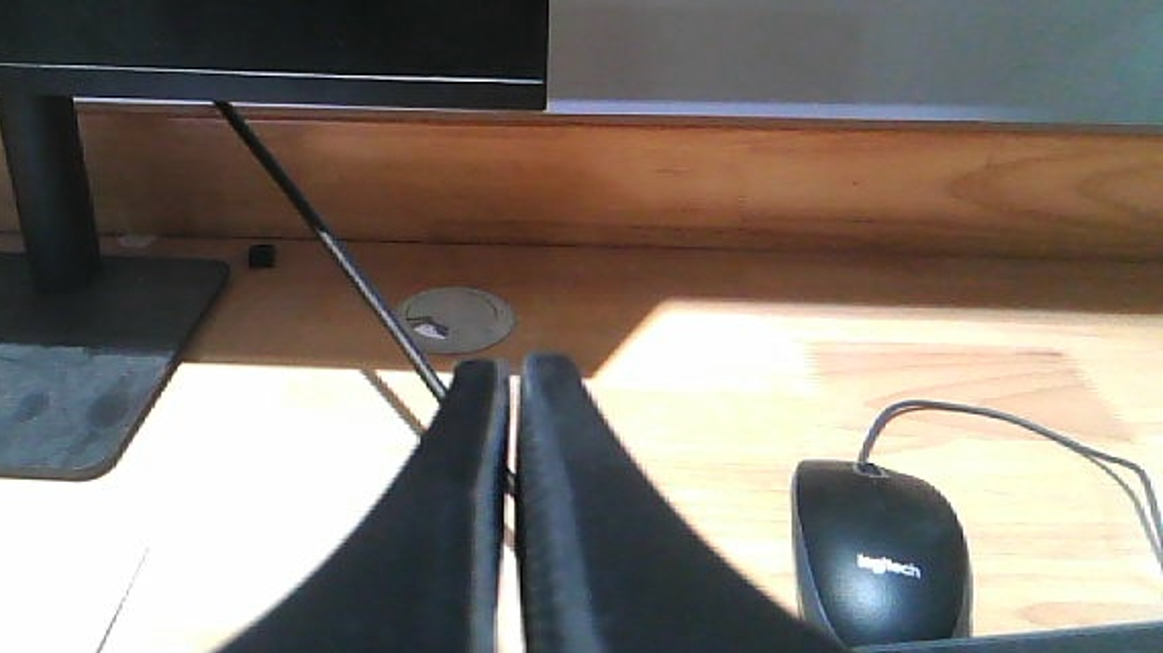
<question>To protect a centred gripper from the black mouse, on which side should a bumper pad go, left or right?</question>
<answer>Right</answer>
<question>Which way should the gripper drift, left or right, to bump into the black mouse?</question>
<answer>Right</answer>
